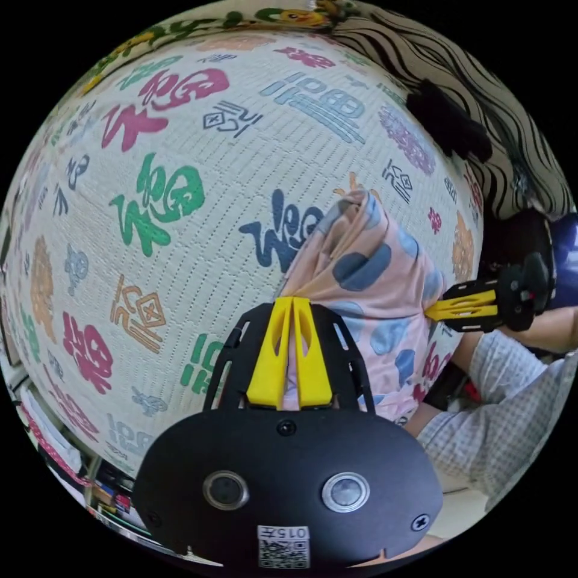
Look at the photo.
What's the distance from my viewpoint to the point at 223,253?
It's 17.5 centimetres away.

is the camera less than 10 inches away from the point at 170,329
yes

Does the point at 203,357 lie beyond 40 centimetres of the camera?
no

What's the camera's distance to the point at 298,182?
About 18.3 centimetres.

